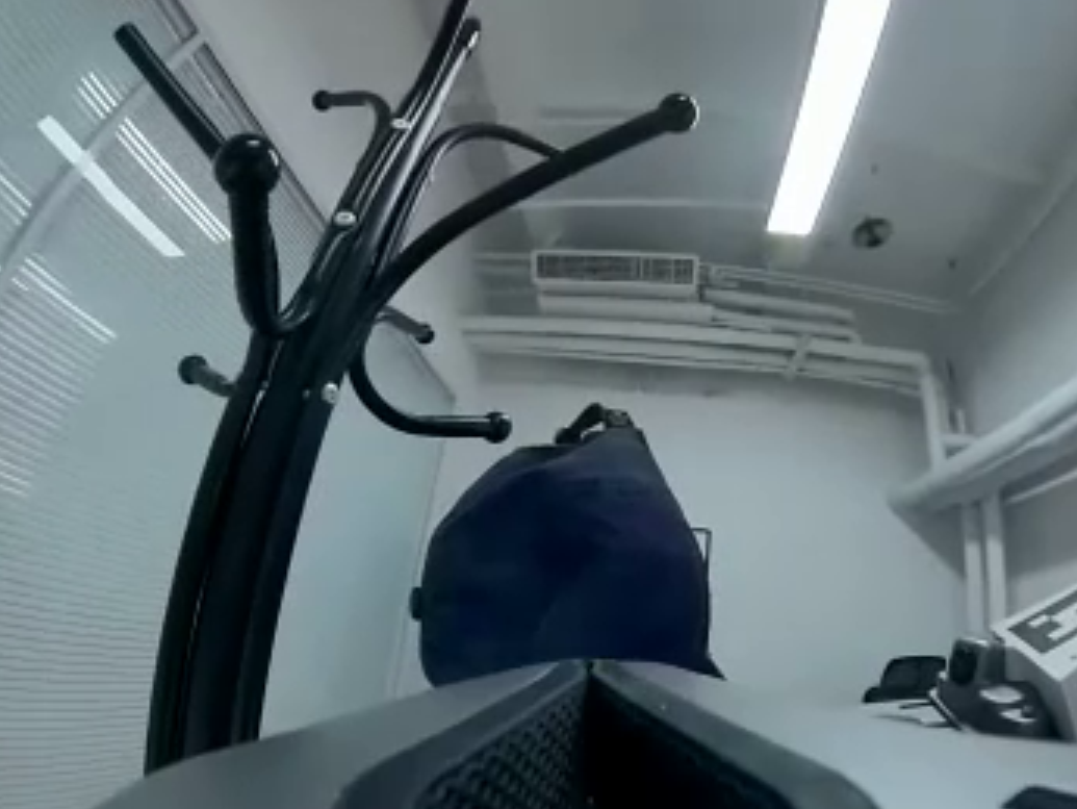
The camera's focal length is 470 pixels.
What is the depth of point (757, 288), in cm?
257.9
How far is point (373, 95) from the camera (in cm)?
32.6
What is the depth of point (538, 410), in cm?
276.7
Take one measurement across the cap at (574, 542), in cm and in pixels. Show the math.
Real size ~ 10.3 cm
Opposite edges: (430, 547), (698, 538)
Size in the image = sqrt((698 - 430)**2 + (547 - 538)**2) = 268 px
